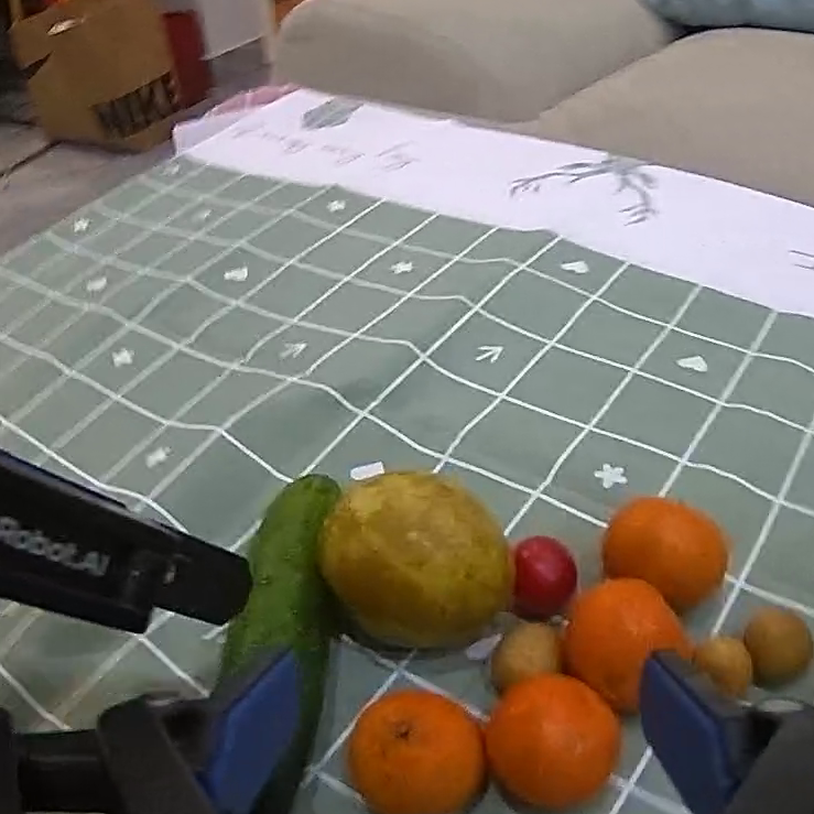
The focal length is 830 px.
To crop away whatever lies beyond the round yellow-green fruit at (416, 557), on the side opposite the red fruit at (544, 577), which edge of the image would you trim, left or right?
Left
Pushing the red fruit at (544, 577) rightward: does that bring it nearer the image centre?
No
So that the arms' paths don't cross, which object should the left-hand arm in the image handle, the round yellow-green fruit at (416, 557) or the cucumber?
The cucumber
